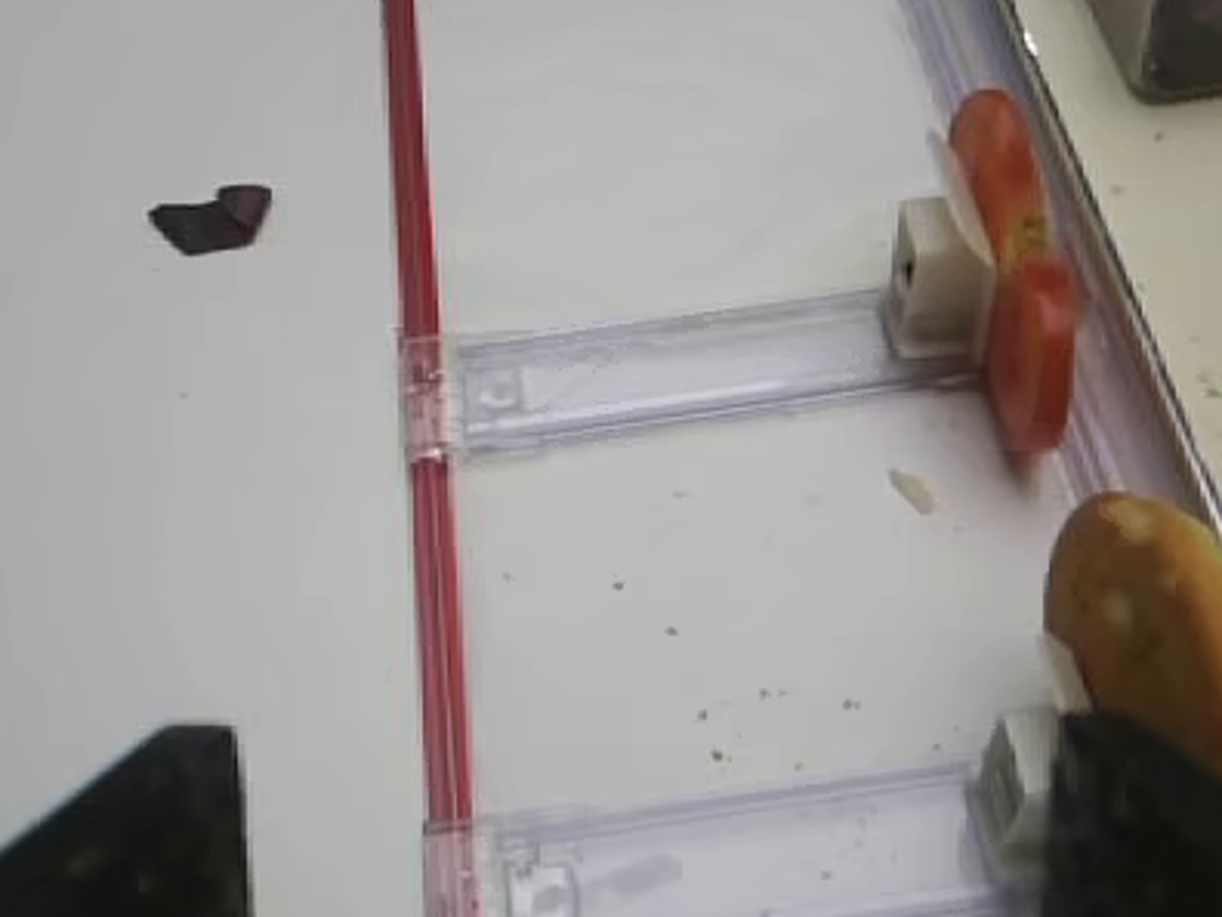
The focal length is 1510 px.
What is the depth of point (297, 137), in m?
0.468
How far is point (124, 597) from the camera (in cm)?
38.2
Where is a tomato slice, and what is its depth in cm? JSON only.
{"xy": [1035, 322], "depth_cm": 34.5}
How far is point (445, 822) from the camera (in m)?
0.343
